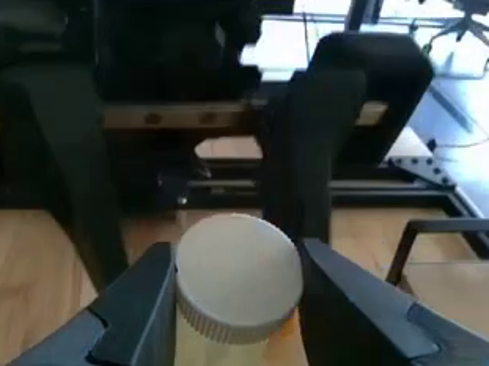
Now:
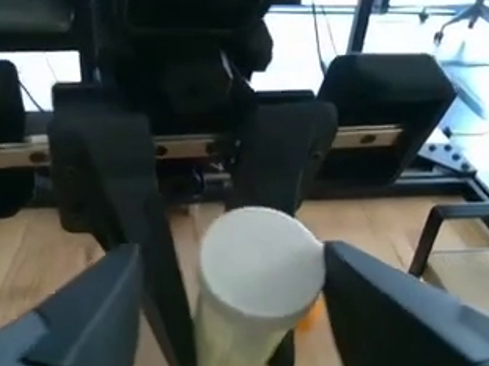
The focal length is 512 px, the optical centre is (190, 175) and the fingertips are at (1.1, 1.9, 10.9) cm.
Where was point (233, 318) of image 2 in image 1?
[211, 328]
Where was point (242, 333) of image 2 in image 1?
[221, 345]
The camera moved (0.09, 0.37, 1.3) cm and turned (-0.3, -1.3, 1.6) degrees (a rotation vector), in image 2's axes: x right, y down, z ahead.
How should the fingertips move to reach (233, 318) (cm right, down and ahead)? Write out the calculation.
In image 1: (211, 328)
Lens distortion: small
Without the rotation = (211, 328) rotated by (0.3, 1.3, -1.6) degrees = (227, 324)
Shift in x = 227 − 233 = -6 px, too small to triangulate
Depth by eye ≈ 10.2 cm
Right of the camera = (x − centre x) × depth / focal length = (233 − 190) × 10.2 / 512 = 0.9 cm
Down from the camera = (y − centre y) × depth / focal length = (318 − 175) × 10.2 / 512 = 2.8 cm
Offset = (right, down, depth) − fingertips = (0.9, 2.8, 10.2) − (1.1, 1.9, 10.9) = (-0.2, 0.9, -0.7) cm
Would closing now pinch that exact spot? yes
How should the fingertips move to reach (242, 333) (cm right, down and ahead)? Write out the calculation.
In image 1: (221, 345)
Lens distortion: small
Without the rotation = (221, 345) rotated by (0.3, 1.3, -1.6) degrees = (237, 341)
Shift in y = 341 − 333 = 8 px, too small to triangulate
Depth by eye ≈ 10.7 cm
Right of the camera = (x − centre x) × depth / focal length = (242 − 190) × 10.7 / 512 = 1.1 cm
Down from the camera = (y − centre y) × depth / focal length = (333 − 175) × 10.7 / 512 = 3.3 cm
Offset = (right, down, depth) − fingertips = (1.1, 3.3, 10.7) − (1.1, 1.9, 10.9) = (0.0, 1.4, -0.2) cm
Would closing now pinch that exact spot? maybe
